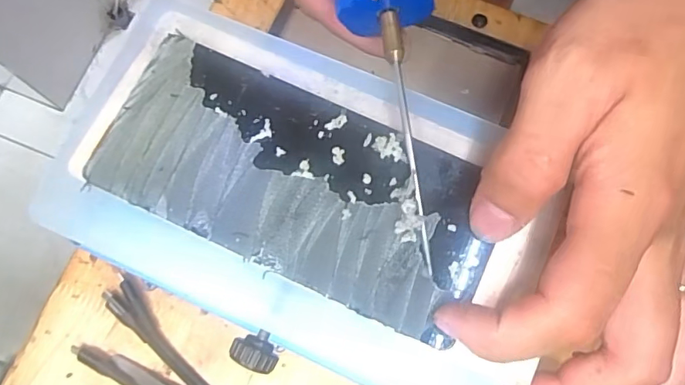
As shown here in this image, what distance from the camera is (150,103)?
0.638 feet

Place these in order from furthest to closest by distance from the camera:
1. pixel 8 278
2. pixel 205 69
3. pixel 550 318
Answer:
pixel 8 278 → pixel 205 69 → pixel 550 318

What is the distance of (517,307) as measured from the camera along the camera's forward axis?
0.14 meters

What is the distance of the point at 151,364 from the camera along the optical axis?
0.965 feet

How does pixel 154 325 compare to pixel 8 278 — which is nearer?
pixel 154 325

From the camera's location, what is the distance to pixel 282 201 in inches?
7.25

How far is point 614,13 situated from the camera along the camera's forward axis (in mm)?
156

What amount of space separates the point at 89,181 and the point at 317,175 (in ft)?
0.28

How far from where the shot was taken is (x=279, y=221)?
0.18m

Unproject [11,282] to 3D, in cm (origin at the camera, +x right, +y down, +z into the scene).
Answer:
(-65.5, 17.9, 96.6)

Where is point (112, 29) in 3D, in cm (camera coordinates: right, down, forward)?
(-52.0, -36.6, 113.4)

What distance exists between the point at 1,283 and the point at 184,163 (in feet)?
3.30

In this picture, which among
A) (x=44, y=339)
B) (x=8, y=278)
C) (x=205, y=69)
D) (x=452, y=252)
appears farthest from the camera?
(x=8, y=278)

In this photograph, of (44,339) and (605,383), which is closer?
(605,383)

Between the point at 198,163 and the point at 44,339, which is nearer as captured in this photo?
the point at 198,163

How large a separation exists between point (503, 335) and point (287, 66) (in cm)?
13.1

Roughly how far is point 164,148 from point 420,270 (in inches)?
4.24

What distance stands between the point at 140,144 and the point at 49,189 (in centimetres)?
100.4

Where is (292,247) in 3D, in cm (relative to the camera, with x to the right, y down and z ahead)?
(-1.8, 2.0, 17.9)

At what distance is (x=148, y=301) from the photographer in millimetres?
303

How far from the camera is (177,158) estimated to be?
18.8cm

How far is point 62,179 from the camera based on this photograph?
1.03 metres

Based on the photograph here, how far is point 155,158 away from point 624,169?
16.2cm
